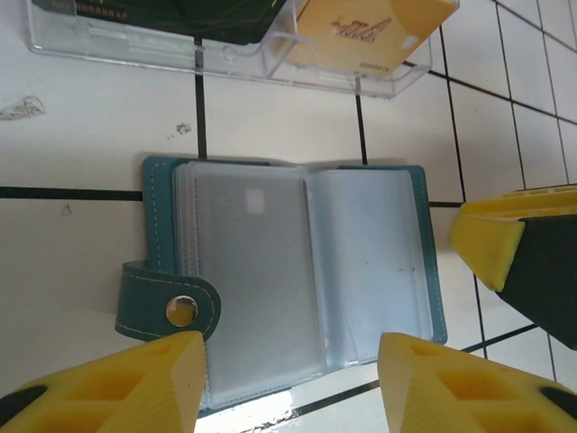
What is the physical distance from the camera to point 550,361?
0.297 meters

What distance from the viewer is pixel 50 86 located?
0.129 m

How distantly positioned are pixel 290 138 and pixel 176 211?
0.244ft

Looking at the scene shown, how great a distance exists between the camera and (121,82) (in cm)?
14.2

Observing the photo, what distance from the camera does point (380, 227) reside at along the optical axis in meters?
0.191

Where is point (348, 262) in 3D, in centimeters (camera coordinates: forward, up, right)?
(17.7, -2.1, 3.1)

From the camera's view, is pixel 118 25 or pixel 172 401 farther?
pixel 118 25

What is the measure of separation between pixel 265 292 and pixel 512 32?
37.3cm

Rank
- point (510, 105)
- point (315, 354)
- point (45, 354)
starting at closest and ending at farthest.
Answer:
point (45, 354), point (315, 354), point (510, 105)

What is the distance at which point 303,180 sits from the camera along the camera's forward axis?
0.555 ft

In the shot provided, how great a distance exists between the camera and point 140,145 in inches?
5.63

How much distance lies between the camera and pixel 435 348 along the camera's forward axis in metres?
0.079

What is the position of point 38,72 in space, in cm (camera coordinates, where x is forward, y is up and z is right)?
(12.7, 5.2, -8.9)

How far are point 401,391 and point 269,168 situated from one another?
110 mm

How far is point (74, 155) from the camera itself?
0.130 meters

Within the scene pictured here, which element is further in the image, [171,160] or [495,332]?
[495,332]

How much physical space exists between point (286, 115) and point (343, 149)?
0.132 ft

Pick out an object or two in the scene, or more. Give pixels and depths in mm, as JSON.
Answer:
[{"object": "tan credit card", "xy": [361, 36], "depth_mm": 185}, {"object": "card holder", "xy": [297, 271], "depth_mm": 161}, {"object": "snap strap", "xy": [171, 307], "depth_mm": 110}]
